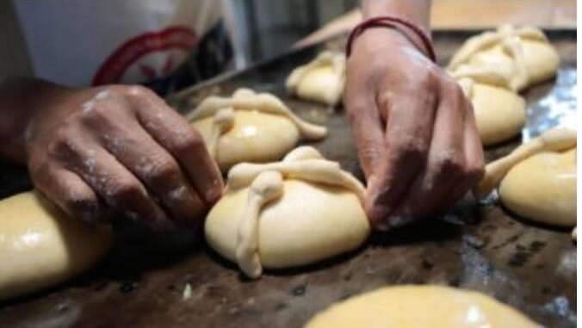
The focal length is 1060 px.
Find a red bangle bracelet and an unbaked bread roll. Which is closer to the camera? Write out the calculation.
Red bangle bracelet: at (393, 25), depth ~ 81.2 cm
Unbaked bread roll: at (287, 213), depth ~ 73.3 cm
Depths: 73.3 < 81.2
Closer: unbaked bread roll
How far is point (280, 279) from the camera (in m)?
0.72
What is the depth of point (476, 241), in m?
0.73
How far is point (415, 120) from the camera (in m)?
0.71
